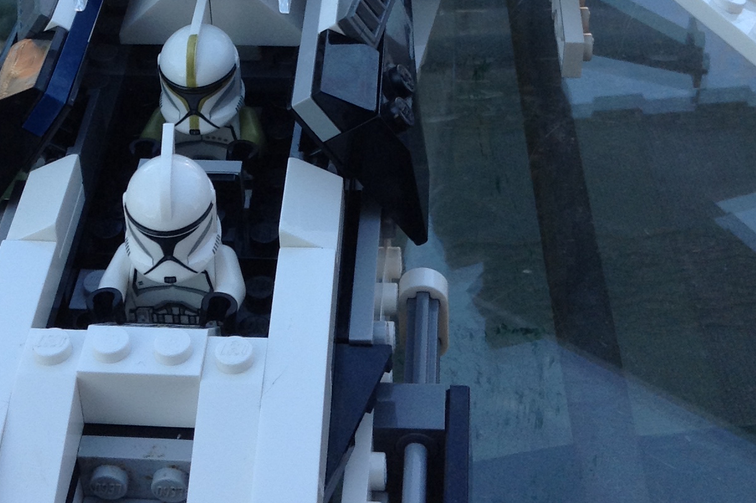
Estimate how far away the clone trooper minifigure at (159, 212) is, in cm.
21.4
